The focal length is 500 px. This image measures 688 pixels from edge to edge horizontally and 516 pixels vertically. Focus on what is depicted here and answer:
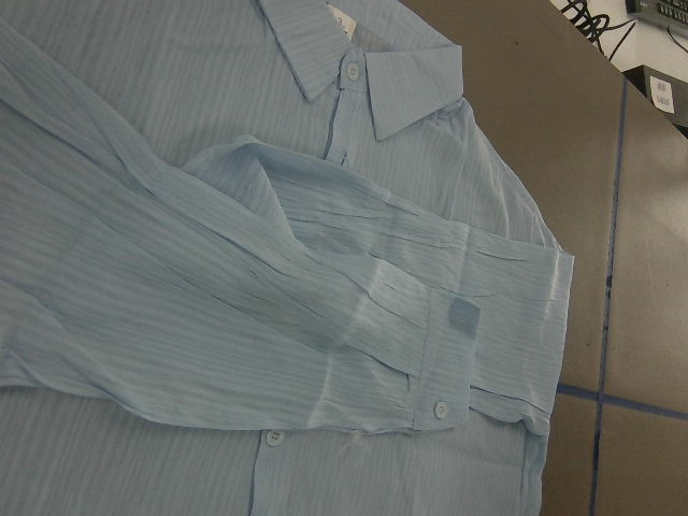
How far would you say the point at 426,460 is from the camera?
384 millimetres

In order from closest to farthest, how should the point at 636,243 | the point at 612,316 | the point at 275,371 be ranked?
the point at 275,371
the point at 612,316
the point at 636,243

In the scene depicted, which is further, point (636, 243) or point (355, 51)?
point (636, 243)

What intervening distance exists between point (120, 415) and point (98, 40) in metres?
0.198

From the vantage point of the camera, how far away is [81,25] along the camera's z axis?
0.260 meters

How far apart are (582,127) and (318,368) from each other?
0.429 m

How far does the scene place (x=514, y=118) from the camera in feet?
1.596

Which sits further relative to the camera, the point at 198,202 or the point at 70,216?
the point at 198,202

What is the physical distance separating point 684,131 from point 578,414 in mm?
567

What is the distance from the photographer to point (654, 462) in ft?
2.004

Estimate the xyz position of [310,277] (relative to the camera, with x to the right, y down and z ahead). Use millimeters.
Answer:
(-21, 10, 306)

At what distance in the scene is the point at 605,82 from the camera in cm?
60.4

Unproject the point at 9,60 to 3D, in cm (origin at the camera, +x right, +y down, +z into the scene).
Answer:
(-16.2, -9.7, 24.0)

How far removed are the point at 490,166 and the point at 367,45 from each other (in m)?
0.157

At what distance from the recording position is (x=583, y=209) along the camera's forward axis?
1.810ft

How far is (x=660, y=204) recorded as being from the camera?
2.211 ft

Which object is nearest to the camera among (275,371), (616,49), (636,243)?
(275,371)

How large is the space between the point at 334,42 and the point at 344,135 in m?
0.067

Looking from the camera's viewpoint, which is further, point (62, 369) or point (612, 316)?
point (612, 316)

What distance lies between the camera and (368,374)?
0.351 meters

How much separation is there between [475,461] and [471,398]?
5.3 cm

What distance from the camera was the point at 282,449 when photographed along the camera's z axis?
312 millimetres

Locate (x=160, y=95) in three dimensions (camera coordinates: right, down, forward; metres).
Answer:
(-0.104, -0.094, 0.283)
